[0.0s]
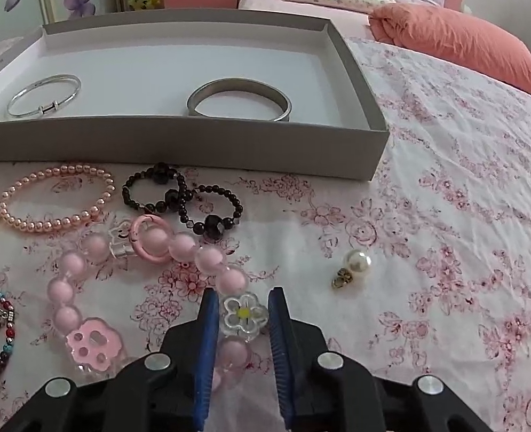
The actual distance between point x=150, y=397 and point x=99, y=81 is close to 25.9cm.
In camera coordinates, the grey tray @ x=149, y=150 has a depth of 16.6cm.
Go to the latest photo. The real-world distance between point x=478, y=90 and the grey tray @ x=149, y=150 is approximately 36.9cm.
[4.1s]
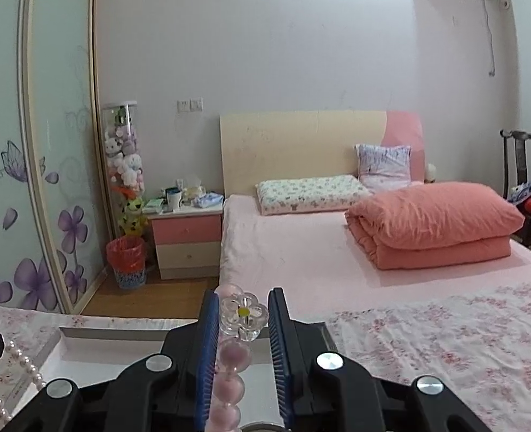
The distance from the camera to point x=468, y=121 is 232.8cm.
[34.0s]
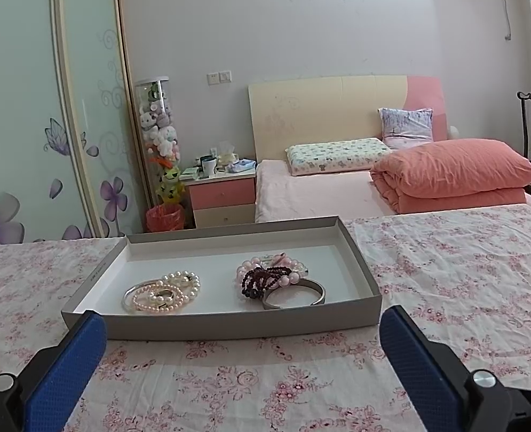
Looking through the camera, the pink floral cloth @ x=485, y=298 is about 29.3cm away.
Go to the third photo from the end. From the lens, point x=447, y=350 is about 12.1cm away.
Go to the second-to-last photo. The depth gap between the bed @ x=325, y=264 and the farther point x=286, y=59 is 84.7cm.
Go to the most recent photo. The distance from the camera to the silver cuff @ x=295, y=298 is 35.0cm.
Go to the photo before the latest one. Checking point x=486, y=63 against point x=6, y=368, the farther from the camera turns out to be point x=486, y=63.
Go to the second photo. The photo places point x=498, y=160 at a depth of 244.2cm.
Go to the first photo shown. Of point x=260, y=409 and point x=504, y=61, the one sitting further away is point x=504, y=61.
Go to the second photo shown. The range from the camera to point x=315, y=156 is 222.6cm.
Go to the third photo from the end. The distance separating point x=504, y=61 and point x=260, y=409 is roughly 133.8cm.
